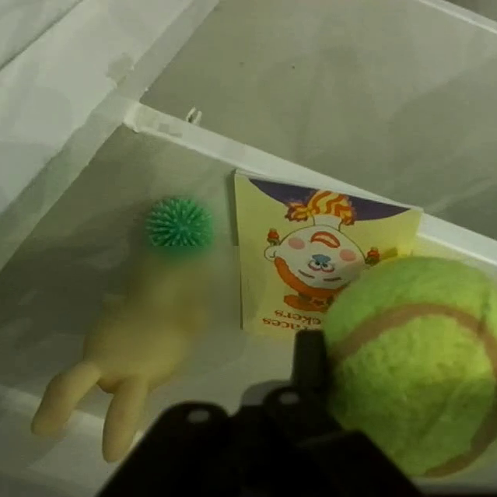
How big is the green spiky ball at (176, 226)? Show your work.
Actual size ≈ 3.7 cm
Edges: (145, 226), (211, 226)
Size in pixels = 211 − 145 = 66 px
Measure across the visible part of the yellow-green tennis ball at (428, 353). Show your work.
Actual size ≈ 5.7 cm
Edges: (423, 257), (436, 476)
Size in pixels = √((436 − 423)² + (476 − 257)²) = 219 px
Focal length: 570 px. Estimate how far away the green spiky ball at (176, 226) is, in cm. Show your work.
Distance = focal length × actual size / size in pixels = 570 × 3.7 / 66 = 32.0 cm
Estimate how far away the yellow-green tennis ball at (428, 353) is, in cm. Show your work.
Distance = focal length × actual size / size in pixels = 570 × 5.7 / 219 = 14.8 cm
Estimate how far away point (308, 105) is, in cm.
58.4
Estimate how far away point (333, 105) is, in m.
0.58
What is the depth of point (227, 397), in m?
0.49
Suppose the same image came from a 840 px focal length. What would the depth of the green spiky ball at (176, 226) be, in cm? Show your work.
Distance = focal length × actual size / size in pixels = 840 × 3.7 / 66 = 47.1 cm
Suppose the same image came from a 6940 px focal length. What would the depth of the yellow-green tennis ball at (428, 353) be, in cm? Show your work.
Distance = focal length × actual size / size in pixels = 6940 × 5.7 / 219 = 180.6 cm
